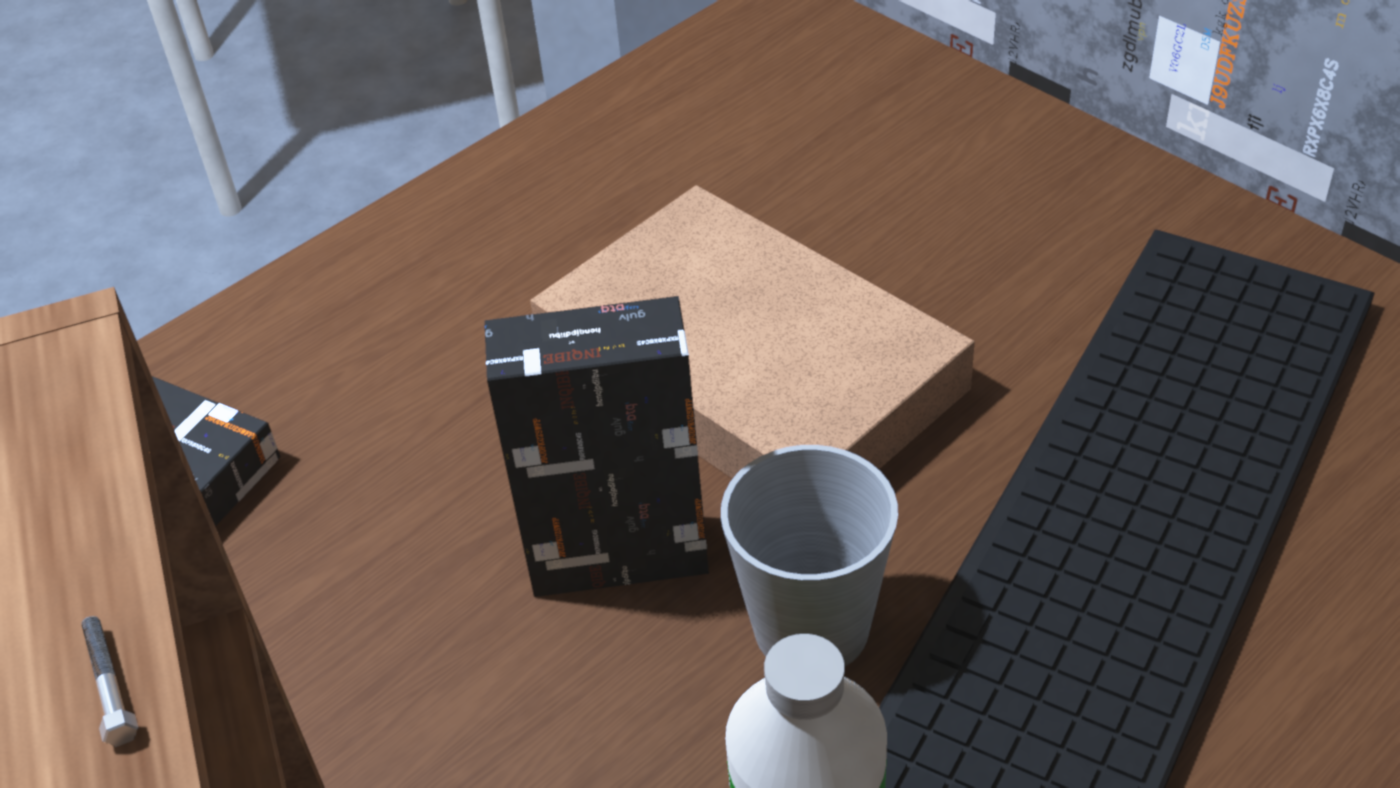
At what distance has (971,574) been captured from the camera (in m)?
0.822

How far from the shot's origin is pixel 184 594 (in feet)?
2.043

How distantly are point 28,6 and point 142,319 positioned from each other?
0.810 m

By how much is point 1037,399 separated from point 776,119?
1.001 ft

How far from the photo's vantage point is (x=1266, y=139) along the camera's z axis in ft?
3.296

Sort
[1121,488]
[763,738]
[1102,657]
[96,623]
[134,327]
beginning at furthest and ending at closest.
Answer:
[134,327]
[1121,488]
[1102,657]
[763,738]
[96,623]

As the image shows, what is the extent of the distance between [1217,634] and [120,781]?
546 mm

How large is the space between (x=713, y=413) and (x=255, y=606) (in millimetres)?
258

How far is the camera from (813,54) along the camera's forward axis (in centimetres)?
117.0

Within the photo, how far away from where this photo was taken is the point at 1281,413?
883 millimetres

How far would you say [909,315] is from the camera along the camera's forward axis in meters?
0.920

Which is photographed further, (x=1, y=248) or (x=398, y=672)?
(x=1, y=248)

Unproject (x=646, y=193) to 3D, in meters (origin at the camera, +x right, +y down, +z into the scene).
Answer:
(-0.035, -0.130, 1.072)

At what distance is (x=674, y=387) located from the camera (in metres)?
0.751

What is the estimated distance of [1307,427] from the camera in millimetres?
877

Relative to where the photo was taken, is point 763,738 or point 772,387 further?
point 772,387

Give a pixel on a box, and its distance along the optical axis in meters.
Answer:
(599, 443), 0.771 meters

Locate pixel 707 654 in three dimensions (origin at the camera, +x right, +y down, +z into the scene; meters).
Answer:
(0.004, 0.128, 0.815)

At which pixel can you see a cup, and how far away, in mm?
(810, 534), 817 mm
